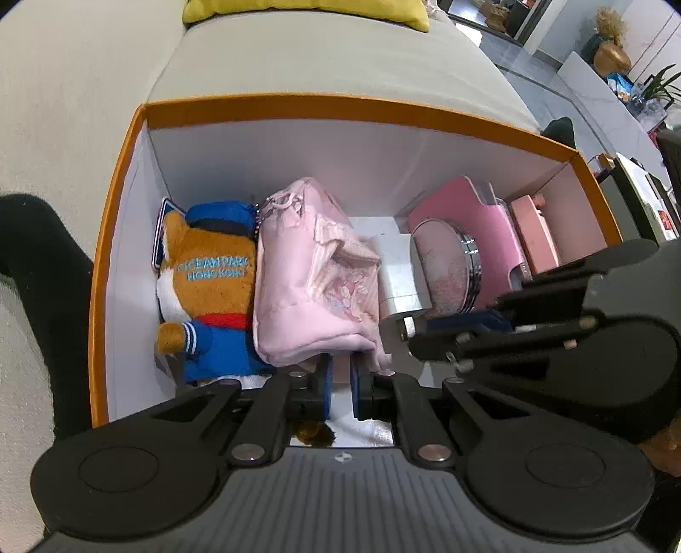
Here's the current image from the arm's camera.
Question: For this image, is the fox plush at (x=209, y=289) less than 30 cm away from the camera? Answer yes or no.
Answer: Yes.

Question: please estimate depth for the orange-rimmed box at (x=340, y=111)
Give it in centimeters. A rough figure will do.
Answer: 15

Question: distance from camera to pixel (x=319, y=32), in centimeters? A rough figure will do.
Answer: 37

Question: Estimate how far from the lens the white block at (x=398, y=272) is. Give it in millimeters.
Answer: 197

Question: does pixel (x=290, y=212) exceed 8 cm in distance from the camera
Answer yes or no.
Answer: Yes.

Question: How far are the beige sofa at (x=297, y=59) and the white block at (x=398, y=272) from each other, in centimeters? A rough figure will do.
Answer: 33

